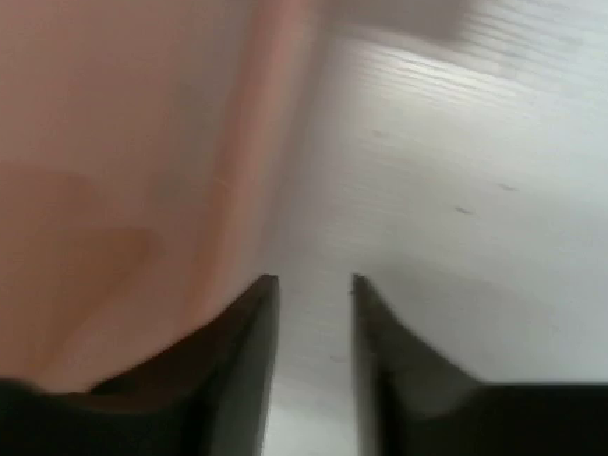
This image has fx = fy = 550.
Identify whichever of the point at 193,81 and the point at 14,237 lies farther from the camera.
The point at 14,237.

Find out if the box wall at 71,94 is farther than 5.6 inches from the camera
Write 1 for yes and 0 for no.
1

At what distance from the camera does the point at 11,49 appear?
10.6 inches.

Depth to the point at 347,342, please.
10.8 inches.

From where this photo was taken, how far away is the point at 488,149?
9.4 inches.

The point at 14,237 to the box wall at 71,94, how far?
3.5 inches.

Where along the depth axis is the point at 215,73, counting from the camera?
9.9 inches.

